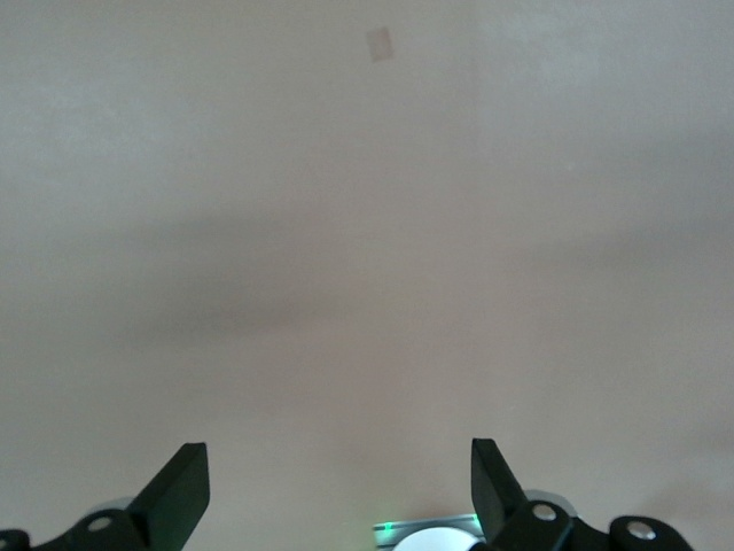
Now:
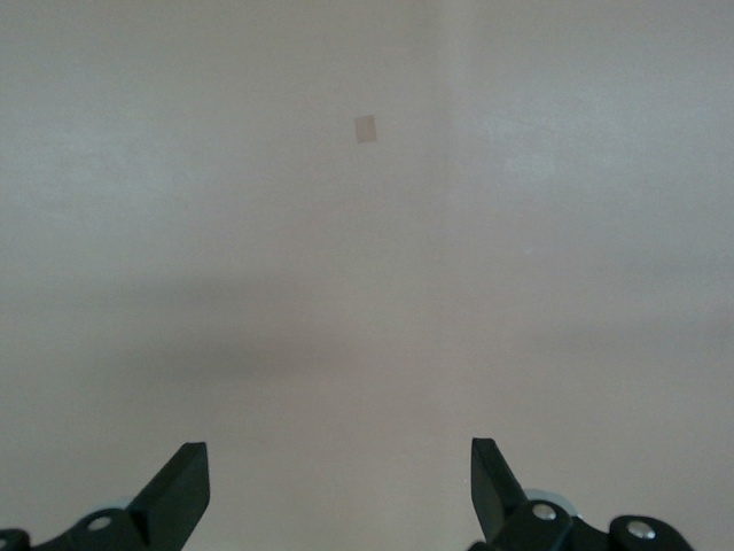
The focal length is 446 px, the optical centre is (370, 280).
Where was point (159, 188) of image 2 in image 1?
[159, 140]
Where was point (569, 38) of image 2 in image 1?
out of view
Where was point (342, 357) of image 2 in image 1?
[377, 301]
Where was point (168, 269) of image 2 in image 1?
[182, 228]
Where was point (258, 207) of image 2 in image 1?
[270, 149]
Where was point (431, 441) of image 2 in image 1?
[475, 375]
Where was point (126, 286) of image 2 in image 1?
[141, 251]
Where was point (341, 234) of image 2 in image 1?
[364, 170]
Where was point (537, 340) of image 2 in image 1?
[582, 263]
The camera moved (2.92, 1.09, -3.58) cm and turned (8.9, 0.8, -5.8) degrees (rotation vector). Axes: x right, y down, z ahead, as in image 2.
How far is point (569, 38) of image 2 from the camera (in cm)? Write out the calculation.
Same point in image 1: out of view, so can't triangulate
Estimated depth ≈ 49.0 cm
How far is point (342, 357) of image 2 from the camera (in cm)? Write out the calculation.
Same point in image 1: (377, 301)
Lens distortion: small
Without the rotation = (377, 301) rotated by (-8.9, -0.8, 5.8) degrees = (365, 372)
Shift in x = 365 − 342 = 23 px
Pixels from centre = 365 − 370 = -5 px
Depth = (focal length × move right − pixels from centre × move ahead) ÷ shift = (446 × 2.92 − (-5) × (-3.58)) ÷ 23 = (1302.32 − 17.9) ÷ 23 = 1284.42 ÷ 23 = 55.8 cm
